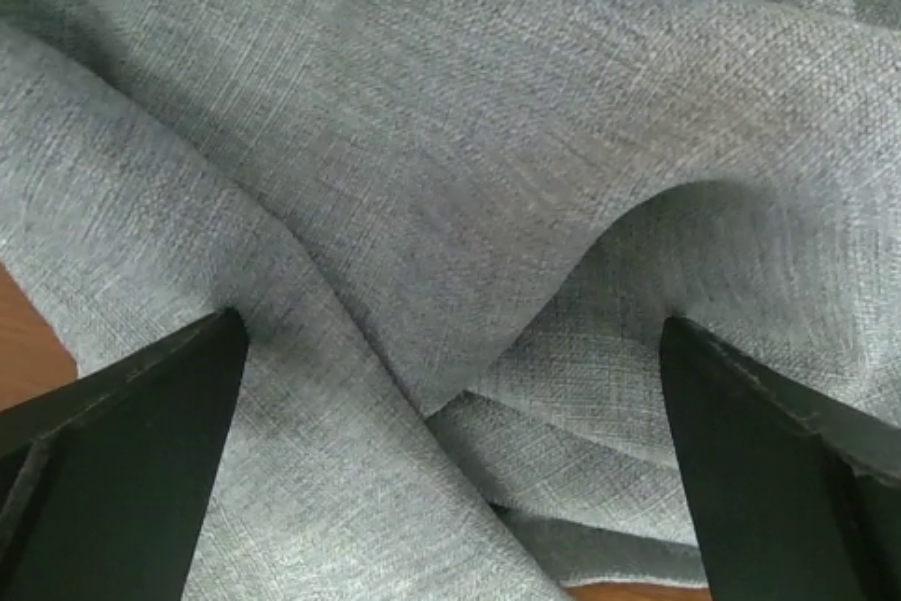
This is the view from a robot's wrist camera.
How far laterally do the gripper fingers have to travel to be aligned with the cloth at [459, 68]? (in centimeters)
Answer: 0.3 cm right
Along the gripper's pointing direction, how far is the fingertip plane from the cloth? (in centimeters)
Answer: 2.0 cm
